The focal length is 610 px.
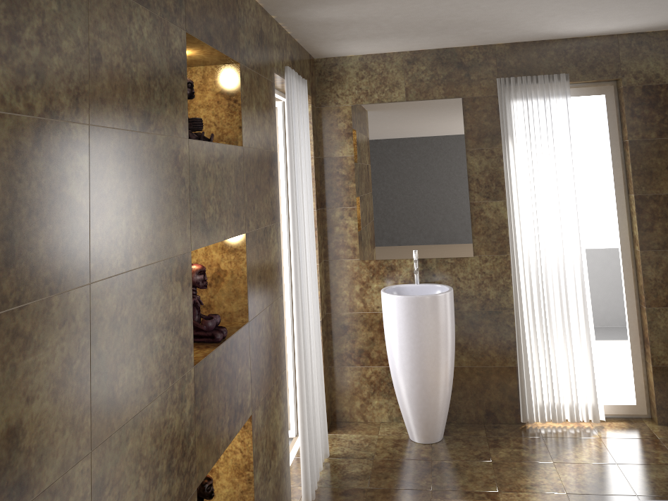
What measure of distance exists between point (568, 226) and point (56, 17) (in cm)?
355

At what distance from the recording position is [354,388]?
14.6 ft

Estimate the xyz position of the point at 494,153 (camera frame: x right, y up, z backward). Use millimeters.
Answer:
(1088, 649, -4094)

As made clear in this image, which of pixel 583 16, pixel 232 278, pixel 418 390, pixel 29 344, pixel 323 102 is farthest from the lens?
pixel 323 102

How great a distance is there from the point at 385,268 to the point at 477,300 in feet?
2.10

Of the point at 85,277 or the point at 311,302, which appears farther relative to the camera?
the point at 311,302

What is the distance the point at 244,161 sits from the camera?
8.34ft

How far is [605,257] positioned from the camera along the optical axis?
6.53 meters

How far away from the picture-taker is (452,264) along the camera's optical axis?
167 inches

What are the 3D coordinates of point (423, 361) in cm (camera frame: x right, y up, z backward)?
(54, -64, -390)

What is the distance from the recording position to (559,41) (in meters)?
3.93

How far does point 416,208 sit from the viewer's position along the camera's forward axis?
4.21 meters

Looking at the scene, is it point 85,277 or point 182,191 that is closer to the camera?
point 85,277

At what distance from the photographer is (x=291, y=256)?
4158 mm

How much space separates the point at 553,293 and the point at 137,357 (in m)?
3.13

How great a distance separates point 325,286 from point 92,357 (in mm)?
2975

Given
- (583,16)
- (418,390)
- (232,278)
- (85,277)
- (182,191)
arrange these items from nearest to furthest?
(85,277)
(182,191)
(232,278)
(583,16)
(418,390)

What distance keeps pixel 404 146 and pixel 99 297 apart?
301cm

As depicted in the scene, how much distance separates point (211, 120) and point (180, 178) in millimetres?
719

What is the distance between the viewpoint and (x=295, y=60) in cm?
357

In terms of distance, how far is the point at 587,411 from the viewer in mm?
4169

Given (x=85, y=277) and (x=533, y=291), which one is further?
(x=533, y=291)

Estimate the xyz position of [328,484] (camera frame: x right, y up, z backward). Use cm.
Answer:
(-3, -122, -365)
